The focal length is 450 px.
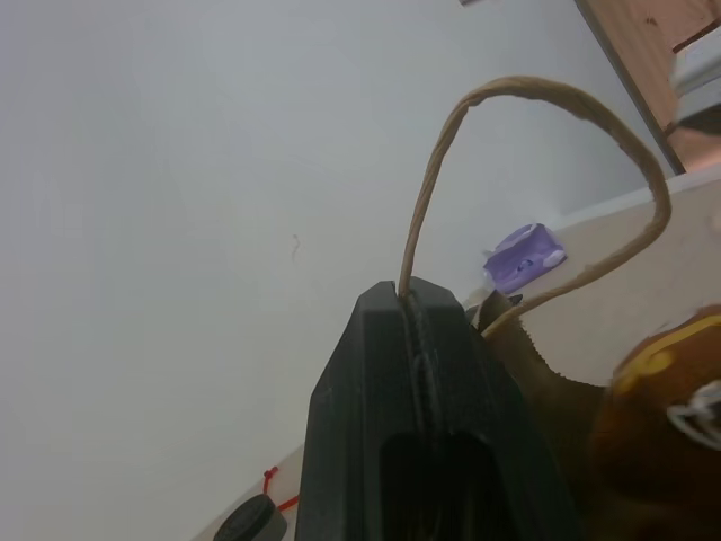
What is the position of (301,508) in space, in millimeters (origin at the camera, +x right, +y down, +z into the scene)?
(-8, 33, 60)

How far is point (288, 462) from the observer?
0.611 metres

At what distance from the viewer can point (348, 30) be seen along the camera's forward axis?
2.652 ft

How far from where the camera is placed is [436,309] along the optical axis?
0.077 meters

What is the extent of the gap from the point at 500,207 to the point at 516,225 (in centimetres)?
4.8

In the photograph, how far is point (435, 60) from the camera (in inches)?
33.66

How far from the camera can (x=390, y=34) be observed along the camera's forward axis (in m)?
0.832

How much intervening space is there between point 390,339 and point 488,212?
0.808 m

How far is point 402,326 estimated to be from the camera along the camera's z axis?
7.4cm

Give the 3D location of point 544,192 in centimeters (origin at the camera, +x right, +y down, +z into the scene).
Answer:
(37.4, -15.2, 89.7)

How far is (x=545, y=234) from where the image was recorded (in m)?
0.696

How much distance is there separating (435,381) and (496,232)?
81.1 cm

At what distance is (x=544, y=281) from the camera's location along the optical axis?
64.2 cm

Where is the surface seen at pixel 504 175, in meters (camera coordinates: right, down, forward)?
(0.280, -0.180, 0.864)

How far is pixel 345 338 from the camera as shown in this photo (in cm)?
7.8
